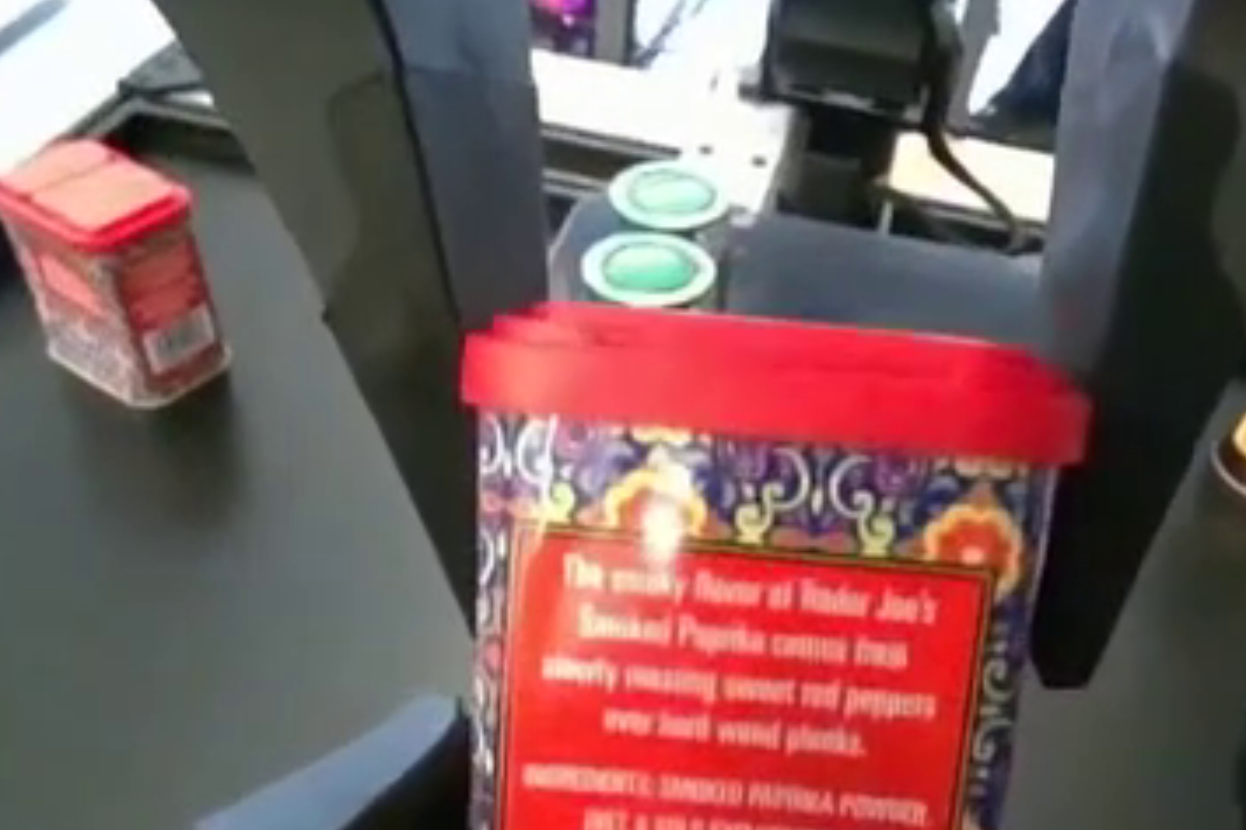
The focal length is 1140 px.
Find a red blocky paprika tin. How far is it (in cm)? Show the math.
Location: (771, 481)
Edges: (476, 736), (1008, 743)
Span in the image = √((1008 - 476)² + (743 - 736)²) = 532 px
Real span ≈ 3.7 cm
Depth = focal length × real span / span in the image = 1140 × 3.7 / 532 = 7.9 cm
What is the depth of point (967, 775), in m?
0.08
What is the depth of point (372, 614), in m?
0.46
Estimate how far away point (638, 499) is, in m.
0.07
